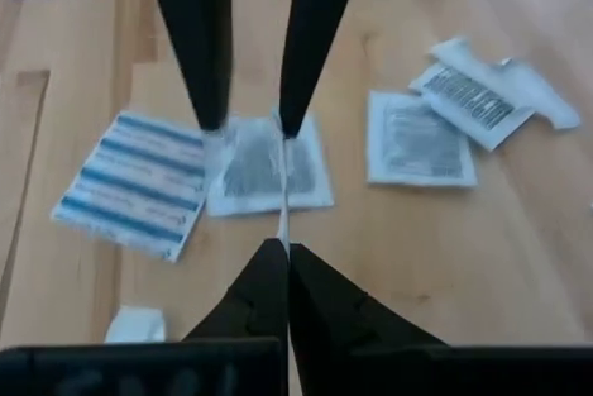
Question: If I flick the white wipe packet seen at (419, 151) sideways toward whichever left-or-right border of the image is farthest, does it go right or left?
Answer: left

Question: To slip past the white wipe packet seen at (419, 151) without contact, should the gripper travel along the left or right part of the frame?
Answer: left

